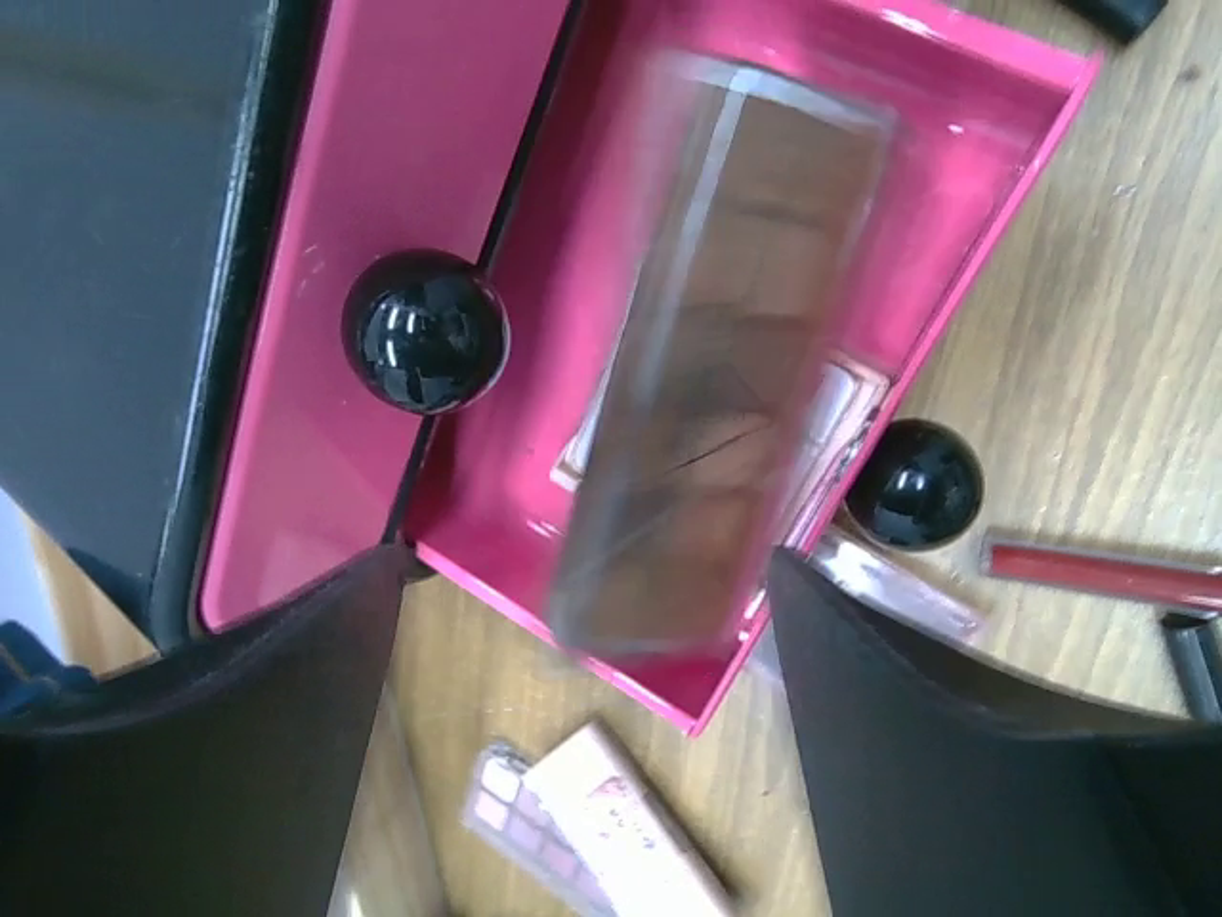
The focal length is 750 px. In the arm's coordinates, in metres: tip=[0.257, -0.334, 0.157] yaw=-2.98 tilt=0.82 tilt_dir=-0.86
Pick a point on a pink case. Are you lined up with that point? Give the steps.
Pink case: at (426, 85)
Where the gripper would land if lowered vertically: (636, 534)
Gap right in the image ≈ -0.016 m
Gap up in the image ≈ 0.085 m
Image right, in the arm's axes = (cos(yaw), sin(yaw)) = (cos(-2.98), sin(-2.98)) = (-0.987, -0.161)
Image up, in the arm's axes = (-sin(yaw), cos(yaw)) = (0.161, -0.987)
Move = gap right × image right + gap up × image up = -0.016 × (-0.987, -0.161) + 0.085 × (0.161, -0.987) = (0.029, -0.081) m
New position = tip + move = (0.257, -0.334) + (0.029, -0.081) = (0.286, -0.415) m
Length of the move = √(0.029² + (-0.081)²) = 0.086 m
Lined up (within 0.02 m)? 0.086 ≥ 0.02, so no
